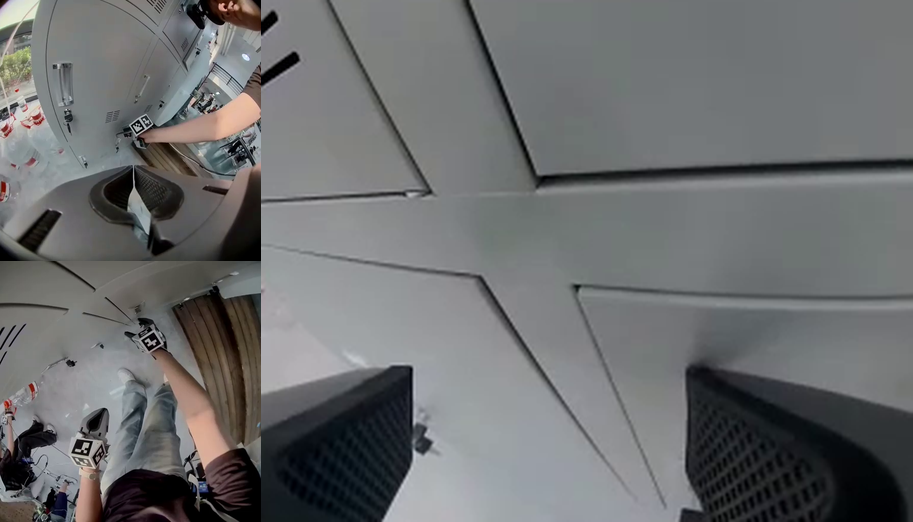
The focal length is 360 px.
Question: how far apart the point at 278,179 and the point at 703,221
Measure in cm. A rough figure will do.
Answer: 15 cm

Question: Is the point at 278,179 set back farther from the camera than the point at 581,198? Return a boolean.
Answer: true

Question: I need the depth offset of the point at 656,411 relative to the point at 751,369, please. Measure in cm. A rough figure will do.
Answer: 3 cm

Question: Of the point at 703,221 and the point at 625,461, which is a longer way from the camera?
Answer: the point at 625,461

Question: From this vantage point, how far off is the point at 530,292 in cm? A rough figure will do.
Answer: 11 cm

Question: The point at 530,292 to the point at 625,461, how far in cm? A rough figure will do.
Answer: 16 cm

